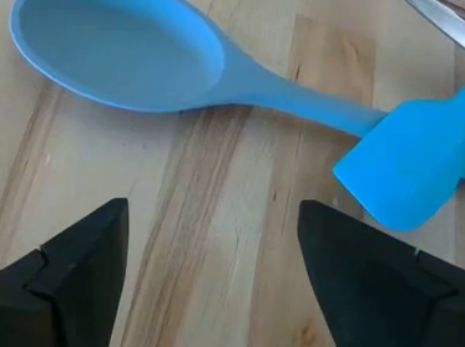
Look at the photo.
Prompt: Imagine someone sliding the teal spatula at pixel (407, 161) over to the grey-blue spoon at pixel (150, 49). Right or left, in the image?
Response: Left

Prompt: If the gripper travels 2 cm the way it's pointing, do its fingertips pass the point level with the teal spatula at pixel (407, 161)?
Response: No

